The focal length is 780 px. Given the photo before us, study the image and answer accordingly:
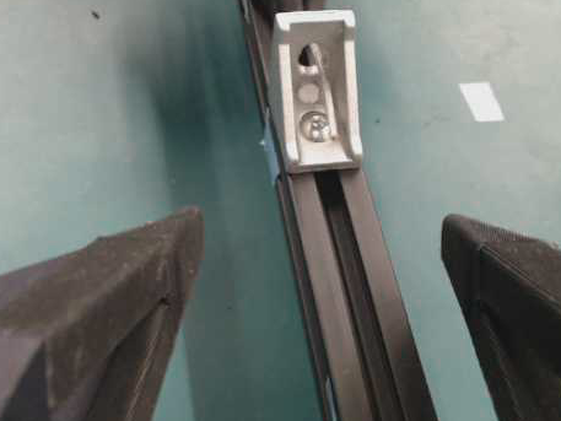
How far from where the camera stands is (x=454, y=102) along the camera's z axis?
0.260 m

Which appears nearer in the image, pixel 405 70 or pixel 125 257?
pixel 125 257

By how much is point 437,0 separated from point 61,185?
157 mm

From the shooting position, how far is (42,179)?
0.228 meters

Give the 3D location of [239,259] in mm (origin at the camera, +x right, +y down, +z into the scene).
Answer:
(-11, 14, 216)

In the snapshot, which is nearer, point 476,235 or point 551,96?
point 476,235

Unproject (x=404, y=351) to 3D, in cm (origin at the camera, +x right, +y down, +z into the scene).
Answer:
(2.6, 2.9, 16.1)

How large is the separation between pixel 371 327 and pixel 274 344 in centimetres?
4.1

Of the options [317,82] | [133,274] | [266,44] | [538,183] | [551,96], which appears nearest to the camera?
[133,274]

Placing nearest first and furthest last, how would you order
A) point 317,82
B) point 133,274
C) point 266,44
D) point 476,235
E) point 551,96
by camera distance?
point 133,274 → point 476,235 → point 317,82 → point 266,44 → point 551,96

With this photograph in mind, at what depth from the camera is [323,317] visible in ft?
0.545

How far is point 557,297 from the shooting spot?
10.9cm

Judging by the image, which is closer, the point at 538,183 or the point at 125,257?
the point at 125,257

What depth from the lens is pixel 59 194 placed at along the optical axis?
0.741ft

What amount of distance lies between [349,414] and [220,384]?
0.050 metres

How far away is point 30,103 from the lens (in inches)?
9.70

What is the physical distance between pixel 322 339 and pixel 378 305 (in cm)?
1.4

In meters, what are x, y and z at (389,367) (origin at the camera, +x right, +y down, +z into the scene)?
(0.022, 0.032, 0.160)

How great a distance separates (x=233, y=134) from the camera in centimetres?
24.4

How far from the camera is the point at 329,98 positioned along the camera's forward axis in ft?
0.644

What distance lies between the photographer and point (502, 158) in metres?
0.246

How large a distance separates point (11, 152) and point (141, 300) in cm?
12.9
